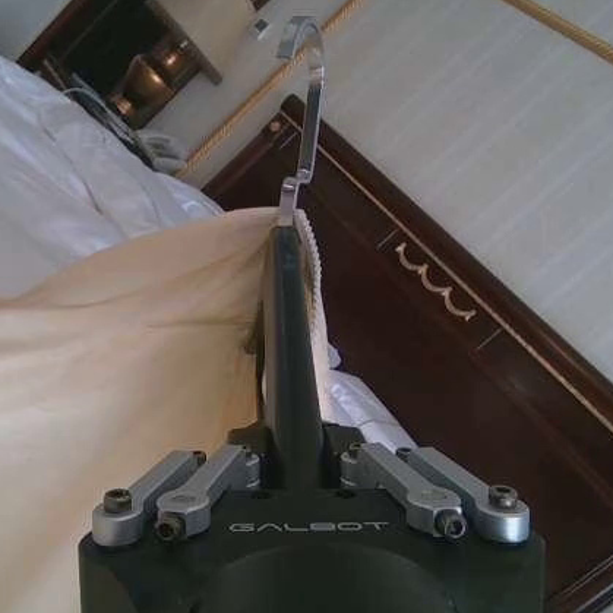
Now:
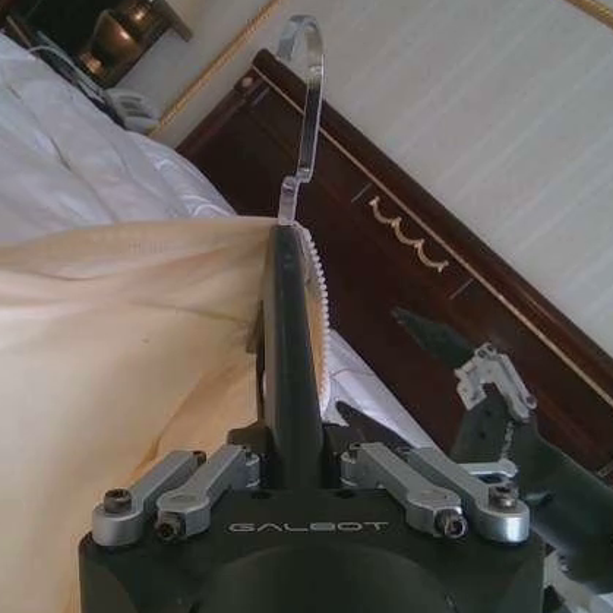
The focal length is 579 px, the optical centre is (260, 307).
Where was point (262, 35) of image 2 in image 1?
[290, 82]
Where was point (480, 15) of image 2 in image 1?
[509, 66]
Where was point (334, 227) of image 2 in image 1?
[359, 272]
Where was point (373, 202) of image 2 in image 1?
[399, 248]
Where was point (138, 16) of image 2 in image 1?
[169, 61]
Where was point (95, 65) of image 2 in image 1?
[126, 106]
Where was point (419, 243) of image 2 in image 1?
[446, 291]
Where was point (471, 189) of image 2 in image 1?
[500, 238]
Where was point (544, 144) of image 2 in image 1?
[575, 194]
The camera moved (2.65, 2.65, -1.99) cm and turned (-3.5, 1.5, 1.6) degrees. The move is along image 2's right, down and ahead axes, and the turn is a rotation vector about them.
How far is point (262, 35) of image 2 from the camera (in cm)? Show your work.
In image 1: (290, 82)
Lens distortion: small
Corrected for the turn = (290, 82) rotated by (3.5, -1.5, -1.6) degrees = (268, 40)
Shift in x = 268 − 262 = 6 px, too small to triangulate
Estimated depth ≈ 240.3 cm
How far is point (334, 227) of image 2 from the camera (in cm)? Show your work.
In image 1: (359, 272)
Lens distortion: small
Corrected for the turn = (359, 272) rotated by (3.5, -1.5, -1.6) degrees = (342, 234)
Shift in x = 342 − 334 = 8 px, too small to triangulate
Estimated depth ≈ 203.0 cm
